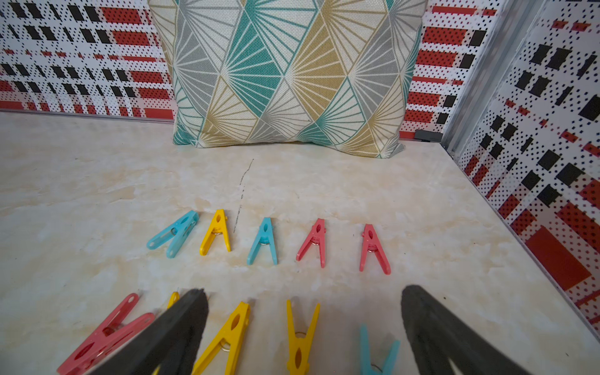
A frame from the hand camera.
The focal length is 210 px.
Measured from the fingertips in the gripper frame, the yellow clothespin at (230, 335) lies six centimetres to the left, nine centimetres down and four centimetres forward.
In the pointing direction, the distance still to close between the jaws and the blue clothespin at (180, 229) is thirteen centimetres.
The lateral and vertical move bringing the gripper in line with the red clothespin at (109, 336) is fifteen centimetres to the left and eight centimetres down.
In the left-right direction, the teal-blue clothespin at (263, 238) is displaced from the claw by four centimetres to the left.
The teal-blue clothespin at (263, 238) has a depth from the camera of twenty-four centimetres.
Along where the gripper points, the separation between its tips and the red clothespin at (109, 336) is three centimetres.
